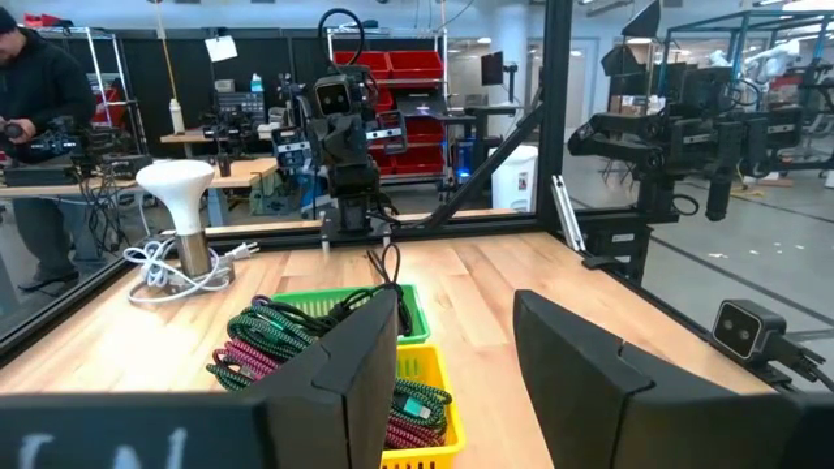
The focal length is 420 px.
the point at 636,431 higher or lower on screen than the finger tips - Lower.
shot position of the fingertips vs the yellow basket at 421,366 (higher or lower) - Higher.
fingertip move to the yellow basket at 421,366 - 0.010 meters left / 0.160 meters down / 0.191 meters forward.
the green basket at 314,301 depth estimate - 0.448 meters.
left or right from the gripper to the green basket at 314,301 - Left.
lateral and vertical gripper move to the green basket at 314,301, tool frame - 0.123 meters left / 0.160 meters down.
